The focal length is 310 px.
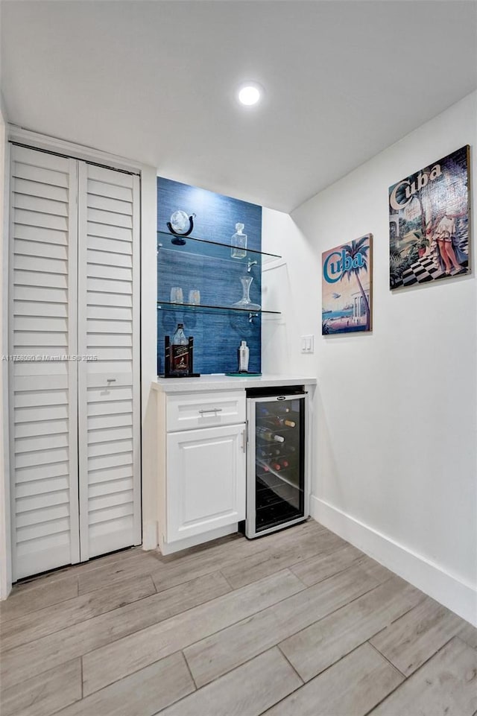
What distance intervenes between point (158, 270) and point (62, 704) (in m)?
2.19

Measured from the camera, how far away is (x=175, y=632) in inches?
51.6

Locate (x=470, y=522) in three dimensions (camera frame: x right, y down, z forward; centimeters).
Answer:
(103, 73, 138)

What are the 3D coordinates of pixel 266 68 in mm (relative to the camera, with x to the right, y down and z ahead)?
(112, -1161, 1257)

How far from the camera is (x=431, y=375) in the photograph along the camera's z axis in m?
1.53

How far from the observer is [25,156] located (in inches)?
63.8

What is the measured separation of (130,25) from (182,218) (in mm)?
1122

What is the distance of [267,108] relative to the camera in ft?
4.79

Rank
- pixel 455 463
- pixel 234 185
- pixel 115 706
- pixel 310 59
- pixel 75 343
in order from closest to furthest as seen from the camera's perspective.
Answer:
pixel 115 706, pixel 310 59, pixel 455 463, pixel 75 343, pixel 234 185

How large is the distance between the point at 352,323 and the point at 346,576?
4.58 ft

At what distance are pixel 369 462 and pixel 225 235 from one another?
6.50ft

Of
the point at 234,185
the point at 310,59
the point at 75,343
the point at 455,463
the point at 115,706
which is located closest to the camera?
the point at 115,706

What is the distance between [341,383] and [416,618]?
46.6 inches

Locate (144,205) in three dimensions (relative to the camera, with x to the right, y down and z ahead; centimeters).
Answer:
(-57, -93, 191)

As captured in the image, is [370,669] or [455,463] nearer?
[370,669]

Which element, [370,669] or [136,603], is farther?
[136,603]

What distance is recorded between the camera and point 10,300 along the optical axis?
159cm

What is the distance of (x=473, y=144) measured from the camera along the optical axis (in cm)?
137

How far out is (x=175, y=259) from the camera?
2.35 m

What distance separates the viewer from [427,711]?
102cm

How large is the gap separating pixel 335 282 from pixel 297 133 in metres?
0.86

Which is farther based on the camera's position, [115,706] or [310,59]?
[310,59]

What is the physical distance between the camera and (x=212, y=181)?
6.89 ft
